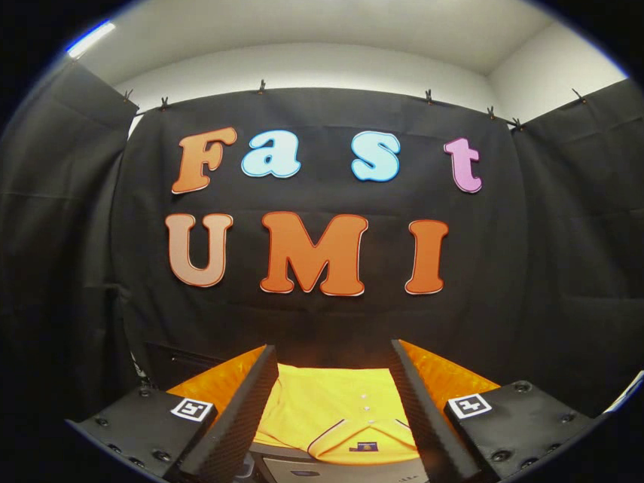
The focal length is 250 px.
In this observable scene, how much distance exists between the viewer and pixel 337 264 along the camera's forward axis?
3.033 ft

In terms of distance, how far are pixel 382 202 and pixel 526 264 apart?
0.986 meters

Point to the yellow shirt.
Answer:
[336, 411]

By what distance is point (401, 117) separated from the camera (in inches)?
43.35

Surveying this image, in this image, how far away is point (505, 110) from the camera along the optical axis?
140.9 cm

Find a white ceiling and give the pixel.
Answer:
(313, 19)

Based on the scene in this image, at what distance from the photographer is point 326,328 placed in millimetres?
904

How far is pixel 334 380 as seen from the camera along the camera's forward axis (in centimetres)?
47.3

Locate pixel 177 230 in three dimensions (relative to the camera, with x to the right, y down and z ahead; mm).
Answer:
(-645, -61, 967)

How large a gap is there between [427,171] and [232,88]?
131.4 centimetres

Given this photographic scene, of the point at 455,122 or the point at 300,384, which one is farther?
the point at 455,122

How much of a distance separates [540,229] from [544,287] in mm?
407

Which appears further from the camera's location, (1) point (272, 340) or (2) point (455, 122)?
(2) point (455, 122)

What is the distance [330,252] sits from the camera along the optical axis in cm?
93.0

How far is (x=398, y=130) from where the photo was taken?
1.069 m

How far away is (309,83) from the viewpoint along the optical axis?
4.051 feet

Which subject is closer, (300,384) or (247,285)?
(300,384)

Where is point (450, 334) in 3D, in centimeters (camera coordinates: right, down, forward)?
(56.9, 47.6, 91.8)

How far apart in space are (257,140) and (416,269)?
3.140 ft
